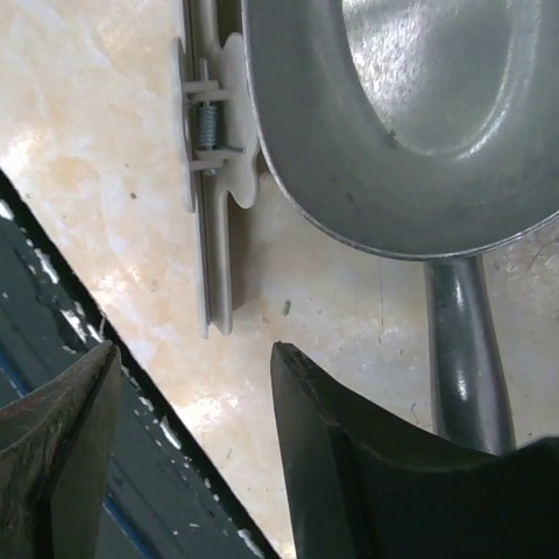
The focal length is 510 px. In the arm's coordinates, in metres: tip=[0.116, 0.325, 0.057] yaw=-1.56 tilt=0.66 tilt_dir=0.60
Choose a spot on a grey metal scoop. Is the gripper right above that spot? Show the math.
Grey metal scoop: pixel (453, 110)
Where the gripper would land: (248, 301)
Gap right in the picture ≈ 0.060 m
Gap up in the picture ≈ 0.068 m
Picture right, in the arm's axes = (cos(yaw), sin(yaw)) = (cos(-1.56), sin(-1.56)) = (0.011, -1.000)
Picture up, in the arm's axes = (-sin(yaw), cos(yaw)) = (1.000, 0.011)
Move = gap right × picture right + gap up × picture up = 0.060 × (0.011, -1.000) + 0.068 × (1.000, 0.011) = (0.069, -0.059) m
Target = tip + move = (0.116, 0.325) + (0.069, -0.059) = (0.185, 0.266) m
Length of the move = √(0.069² + (-0.059)²) = 0.091 m
Lined up (within 0.02 m)? 0.091 ≥ 0.02, so no
